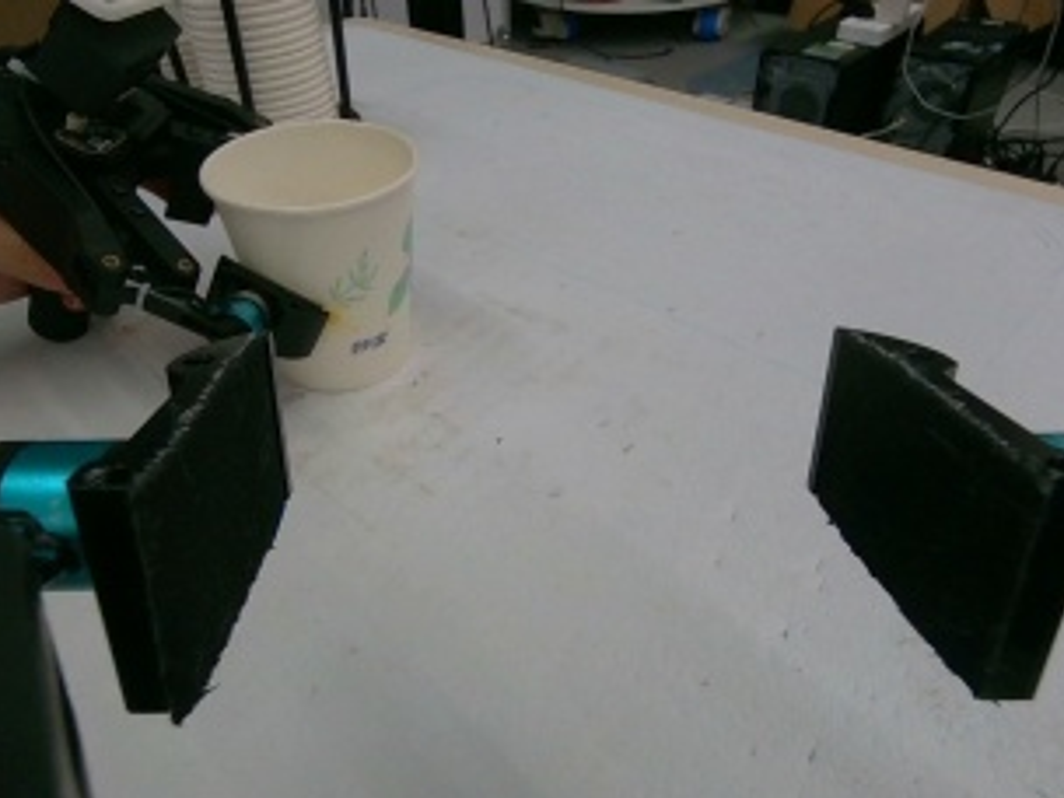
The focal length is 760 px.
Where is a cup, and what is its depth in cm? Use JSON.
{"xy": [306, 183], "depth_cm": 29.3}
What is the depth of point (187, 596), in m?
0.08
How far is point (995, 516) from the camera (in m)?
0.08
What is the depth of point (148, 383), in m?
0.30
